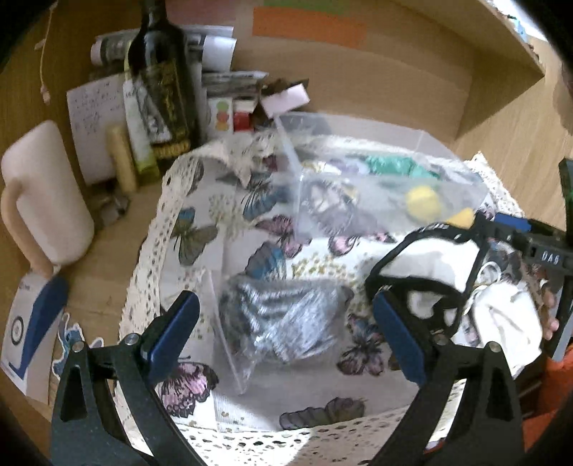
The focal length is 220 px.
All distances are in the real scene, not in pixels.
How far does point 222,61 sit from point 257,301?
282mm

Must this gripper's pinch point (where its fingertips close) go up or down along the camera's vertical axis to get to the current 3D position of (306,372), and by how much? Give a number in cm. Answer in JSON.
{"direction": "down", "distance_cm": 5.1}

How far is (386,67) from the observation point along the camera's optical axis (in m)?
0.311

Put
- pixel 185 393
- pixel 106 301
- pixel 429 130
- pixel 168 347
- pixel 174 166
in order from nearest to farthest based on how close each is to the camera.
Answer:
pixel 168 347 < pixel 185 393 < pixel 106 301 < pixel 174 166 < pixel 429 130

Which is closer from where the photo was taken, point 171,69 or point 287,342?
point 287,342

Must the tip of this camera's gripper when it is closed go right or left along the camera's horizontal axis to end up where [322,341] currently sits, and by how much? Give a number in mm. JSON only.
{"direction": "right", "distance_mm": 21}

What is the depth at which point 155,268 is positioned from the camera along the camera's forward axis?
155 mm

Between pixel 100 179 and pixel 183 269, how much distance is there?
0.769 ft

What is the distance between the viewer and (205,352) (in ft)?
0.374

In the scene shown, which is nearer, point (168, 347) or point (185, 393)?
point (168, 347)

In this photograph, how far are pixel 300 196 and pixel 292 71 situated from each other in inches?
11.98

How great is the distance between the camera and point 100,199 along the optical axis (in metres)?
0.228

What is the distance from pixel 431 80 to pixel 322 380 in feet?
1.835

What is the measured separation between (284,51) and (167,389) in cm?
46.0

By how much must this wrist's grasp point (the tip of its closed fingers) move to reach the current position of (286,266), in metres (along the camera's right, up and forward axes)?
(0.000, 0.007, 0.045)

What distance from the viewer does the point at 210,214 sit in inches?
8.25

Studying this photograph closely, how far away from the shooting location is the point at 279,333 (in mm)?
110

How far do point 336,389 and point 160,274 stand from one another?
0.152m

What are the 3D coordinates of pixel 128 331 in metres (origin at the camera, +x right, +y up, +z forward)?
(-0.117, -0.074, 0.120)

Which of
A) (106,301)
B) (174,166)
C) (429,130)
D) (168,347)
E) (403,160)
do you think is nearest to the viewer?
(168,347)

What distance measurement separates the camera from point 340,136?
0.299m

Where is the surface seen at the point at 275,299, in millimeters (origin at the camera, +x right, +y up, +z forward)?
(-6, -38, 118)

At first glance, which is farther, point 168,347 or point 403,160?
point 403,160

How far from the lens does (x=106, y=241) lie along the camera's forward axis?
0.626 feet

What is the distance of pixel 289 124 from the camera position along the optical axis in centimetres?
26.8

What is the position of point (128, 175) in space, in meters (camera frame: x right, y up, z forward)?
(-0.215, 0.077, 0.235)

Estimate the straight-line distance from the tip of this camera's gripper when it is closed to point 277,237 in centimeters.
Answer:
7.2
